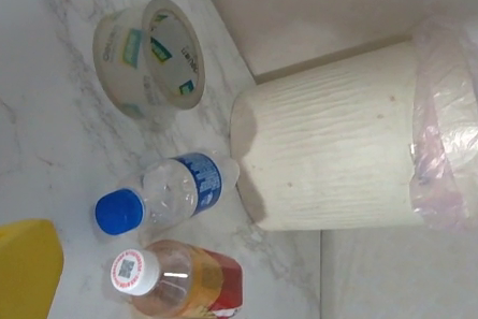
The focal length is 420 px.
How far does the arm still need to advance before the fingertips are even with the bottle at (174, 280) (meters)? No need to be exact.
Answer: Roughly 0.14m.
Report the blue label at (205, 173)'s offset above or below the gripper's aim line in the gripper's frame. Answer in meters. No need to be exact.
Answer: 0.15m down.
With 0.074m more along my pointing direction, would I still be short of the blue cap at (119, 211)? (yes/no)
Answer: Yes.
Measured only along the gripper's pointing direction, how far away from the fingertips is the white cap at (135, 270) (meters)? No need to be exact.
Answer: Roughly 0.13m.
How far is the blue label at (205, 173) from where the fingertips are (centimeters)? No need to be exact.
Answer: Roughly 28cm.
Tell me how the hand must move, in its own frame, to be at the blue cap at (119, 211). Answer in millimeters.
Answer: 106mm left, 130mm down, 150mm forward.
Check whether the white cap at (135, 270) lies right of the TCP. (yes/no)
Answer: No.
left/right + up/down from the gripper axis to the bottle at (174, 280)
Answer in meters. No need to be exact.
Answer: 0.07m left, 0.19m down.
